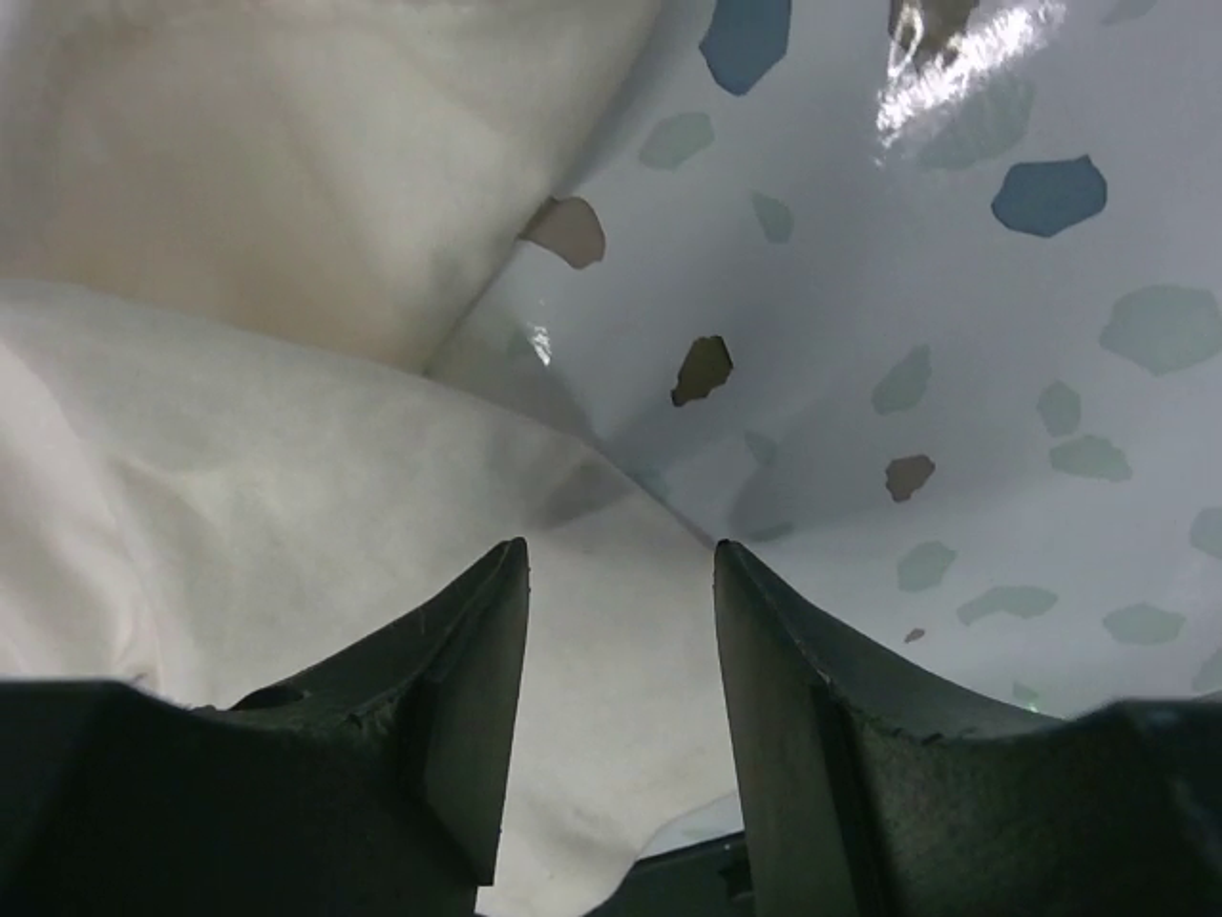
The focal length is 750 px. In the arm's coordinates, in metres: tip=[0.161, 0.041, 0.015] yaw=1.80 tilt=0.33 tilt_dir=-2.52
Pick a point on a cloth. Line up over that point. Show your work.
Cloth: at (231, 501)
Going straight down, the gripper lands at: (625, 531)
Gap right in the picture ~ -0.075 m
Gap up in the picture ~ 0.011 m
Picture right, in the arm's axes = (cos(yaw), sin(yaw)) = (cos(1.80), sin(1.80)) = (-0.227, 0.974)
Picture up, in the arm's axes = (-sin(yaw), cos(yaw)) = (-0.974, -0.227)
Move = gap right * picture right + gap up * picture up = -0.075 * (-0.227, 0.974) + 0.011 * (-0.974, -0.227) = (0.006, -0.076) m
Target = tip + move = (0.161, 0.041) + (0.006, -0.076) = (0.167, -0.035) m
Distance to move = sqrt(0.006**2 + (-0.076)**2) = 0.076 m
Lined up already (within 0.02 m)? 0.076 >= 0.02, so no
